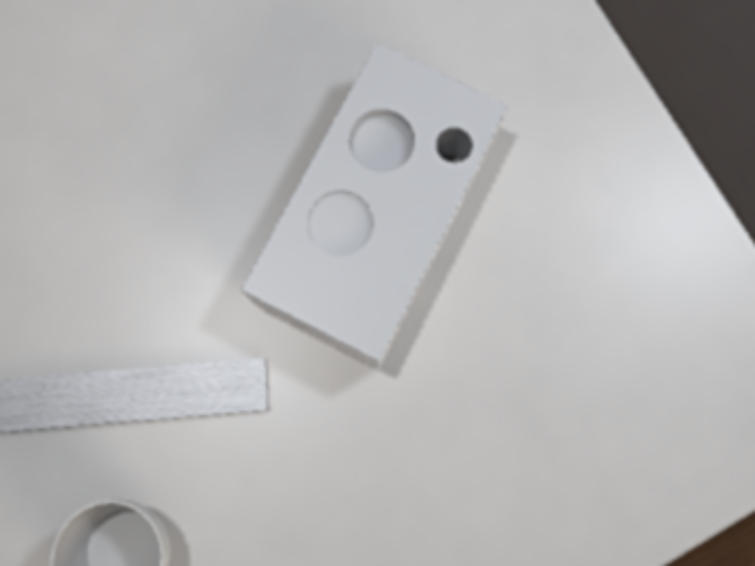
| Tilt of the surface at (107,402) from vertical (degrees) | 90° |
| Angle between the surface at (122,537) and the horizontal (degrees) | 0° |
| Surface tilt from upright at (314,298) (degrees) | 90° |
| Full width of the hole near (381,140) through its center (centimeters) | 3.4 centimeters |
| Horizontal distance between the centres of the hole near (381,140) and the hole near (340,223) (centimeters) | 4.8 centimeters |
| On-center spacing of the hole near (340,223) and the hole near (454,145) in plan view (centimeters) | 7.1 centimeters |
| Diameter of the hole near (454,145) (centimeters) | 1.9 centimeters |
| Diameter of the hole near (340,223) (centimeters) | 3.4 centimeters |
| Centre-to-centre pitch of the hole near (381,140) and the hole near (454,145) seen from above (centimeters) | 3.7 centimeters |
